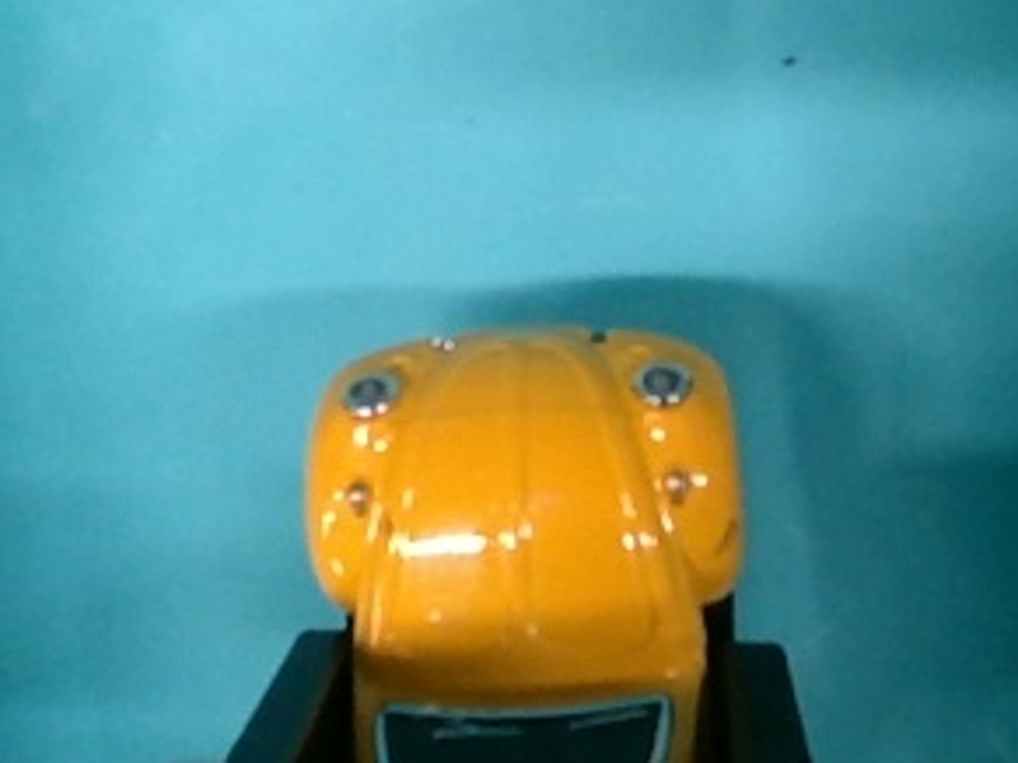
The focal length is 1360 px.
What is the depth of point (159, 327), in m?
0.201
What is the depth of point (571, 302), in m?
0.193
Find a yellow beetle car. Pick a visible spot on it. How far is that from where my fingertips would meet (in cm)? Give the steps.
Where the fingertips would meet: pixel (538, 762), depth ~ 16.4 cm
Yellow beetle car: pixel (522, 495), depth ~ 13.9 cm
Ahead = object depth - fingertip depth = 13.9 - 16.4 = -2.5 cm
Right of the fingertips ~ 0.0 cm
Down from the fingertips ~ -3.7 cm
Distance = sqrt(ahead**2 + right**2 + down**2) = sqrt((-2.5)**2 + 0.0**2 + (-3.7)**2) = 4.5 cm
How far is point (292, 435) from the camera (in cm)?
20.3
